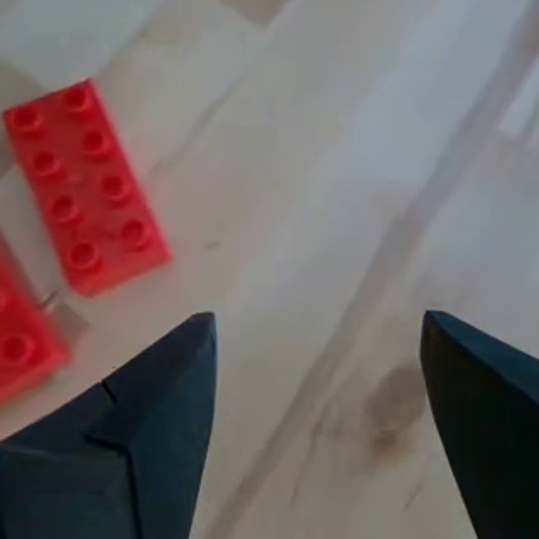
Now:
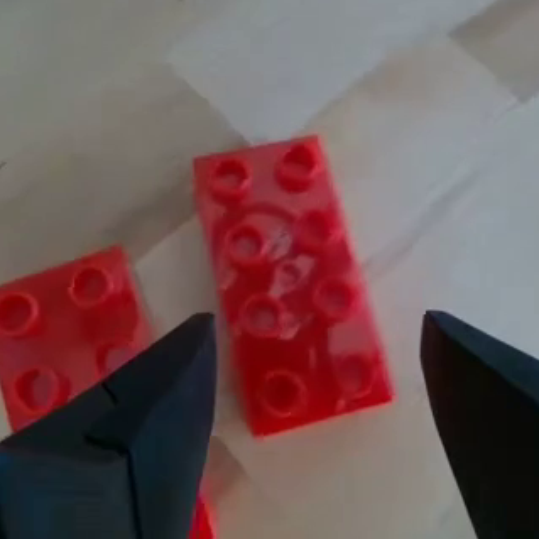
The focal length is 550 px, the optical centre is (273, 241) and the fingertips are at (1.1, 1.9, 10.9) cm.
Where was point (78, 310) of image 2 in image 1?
out of view
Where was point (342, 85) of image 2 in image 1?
[122, 36]
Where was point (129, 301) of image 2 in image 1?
out of view
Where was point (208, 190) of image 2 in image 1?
[13, 132]
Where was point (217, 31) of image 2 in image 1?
[17, 12]
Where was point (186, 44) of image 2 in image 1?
out of view
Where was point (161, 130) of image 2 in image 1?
out of view
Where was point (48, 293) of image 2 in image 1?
out of view
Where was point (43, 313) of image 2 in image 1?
out of view
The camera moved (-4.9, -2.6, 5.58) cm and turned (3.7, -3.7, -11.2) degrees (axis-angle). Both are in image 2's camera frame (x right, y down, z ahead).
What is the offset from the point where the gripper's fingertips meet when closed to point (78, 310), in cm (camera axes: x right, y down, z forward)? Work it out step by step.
Same point in image 1: out of view, so can't triangulate
Depth by eye ≈ 11.3 cm
Right of the camera = (x − centre x) × depth ÷ focal length = (78 − 273) × 11.3 ÷ 550 = -4.0 cm
Down from the camera = (y − centre y) × depth ÷ focal length = (310 − 241) × 11.3 ÷ 550 = 1.4 cm
Offset = (right, down, depth) − fingertips = (-4.0, 1.4, 11.3) − (1.1, 1.9, 10.9) = (-5.1, -0.5, 0.4) cm
Between the fingers? no
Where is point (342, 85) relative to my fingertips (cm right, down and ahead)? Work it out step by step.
Same point in image 1: (122, 36)
Lens distortion: small
Without the rotation = (122, 36) rotated by (-3.7, 3.7, 11.2) degrees = (200, 57)
Parallax in x = 200 − 342 = -142 px
Pixels from centre = 200 − 273 = -73 px
Depth = (focal length × move right − pixels from centre × move ahead) ÷ parallax = (550 × (-4.9) − (-73) × 5.58) ÷ (-142) = (-2695 − (-407.34)) ÷ (-142) = -2287.66 ÷ (-142) = 16.1 cm
Right of the camera = (x − centre x) × depth ÷ focal length = (342 − 273) × 16.1 ÷ 550 = 2.0 cm
Down from the camera = (y − centre y) × depth ÷ focal length = (85 − 241) × 16.1 ÷ 550 = -4.6 cm
Offset = (right, down, depth) − fingertips = (2.0, -4.6, 16.1) − (1.1, 1.9, 10.9) = (0.9, -6.5, 5.2) cm
Between the fingers? no
